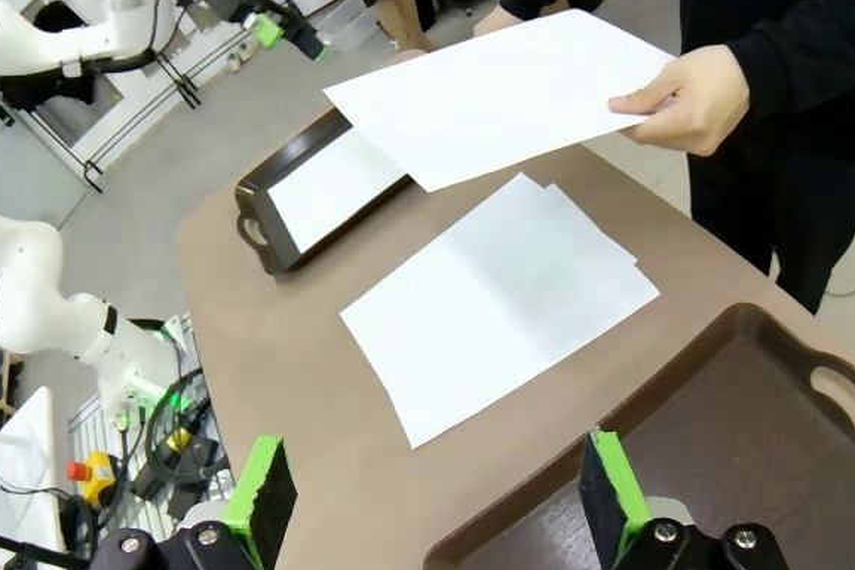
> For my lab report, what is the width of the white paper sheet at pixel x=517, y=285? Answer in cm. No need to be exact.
29 cm
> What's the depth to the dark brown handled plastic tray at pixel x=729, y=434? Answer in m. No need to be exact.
0.40 m
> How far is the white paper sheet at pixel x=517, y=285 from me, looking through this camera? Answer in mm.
587 mm
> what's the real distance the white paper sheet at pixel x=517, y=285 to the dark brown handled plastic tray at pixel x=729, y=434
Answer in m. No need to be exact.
0.28 m
